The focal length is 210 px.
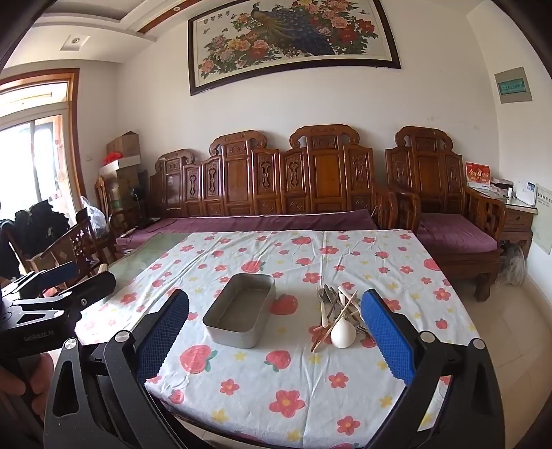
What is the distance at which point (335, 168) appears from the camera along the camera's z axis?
1.443 meters

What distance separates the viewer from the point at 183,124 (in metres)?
1.698

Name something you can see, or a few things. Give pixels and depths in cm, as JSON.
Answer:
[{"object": "empty rectangular metal tin", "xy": [231, 337], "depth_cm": 38.5}, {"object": "white spoon", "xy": [342, 333], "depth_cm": 37.6}, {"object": "flowered tablecloth", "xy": [276, 372], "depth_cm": 33.4}]

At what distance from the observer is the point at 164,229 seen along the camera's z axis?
1589mm

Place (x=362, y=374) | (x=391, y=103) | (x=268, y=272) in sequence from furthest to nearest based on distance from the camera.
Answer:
(x=391, y=103), (x=268, y=272), (x=362, y=374)

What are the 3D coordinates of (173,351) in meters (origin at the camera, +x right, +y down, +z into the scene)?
(-0.227, 0.266, 0.384)

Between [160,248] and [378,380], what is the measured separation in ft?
3.348

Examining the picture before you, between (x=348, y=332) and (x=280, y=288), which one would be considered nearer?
(x=348, y=332)

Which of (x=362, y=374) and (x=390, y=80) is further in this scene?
(x=390, y=80)

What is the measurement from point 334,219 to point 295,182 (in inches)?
16.65

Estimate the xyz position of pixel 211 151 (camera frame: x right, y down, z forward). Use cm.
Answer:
(-54.8, -70.6, 168.9)

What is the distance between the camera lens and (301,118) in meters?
1.446

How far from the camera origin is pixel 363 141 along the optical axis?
1.384 metres

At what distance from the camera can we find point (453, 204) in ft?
3.890

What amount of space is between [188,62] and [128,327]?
217.6cm

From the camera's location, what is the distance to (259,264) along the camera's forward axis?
28.42 inches

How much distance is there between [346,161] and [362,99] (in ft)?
1.697

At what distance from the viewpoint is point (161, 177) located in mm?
1895
